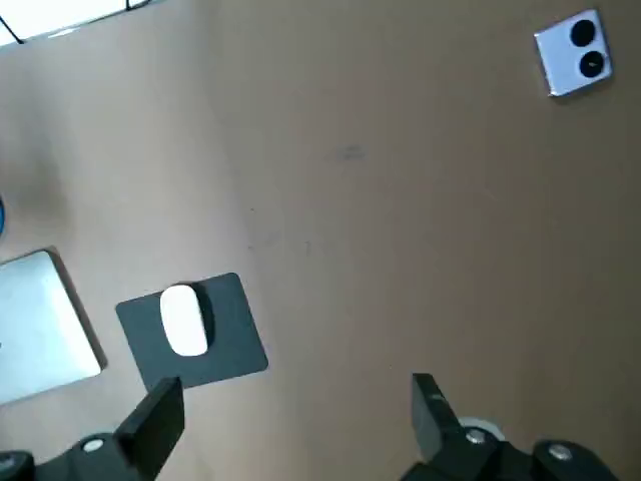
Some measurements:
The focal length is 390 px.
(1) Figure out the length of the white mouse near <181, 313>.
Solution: 11.0 cm.
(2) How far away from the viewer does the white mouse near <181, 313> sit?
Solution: 57.7 cm.
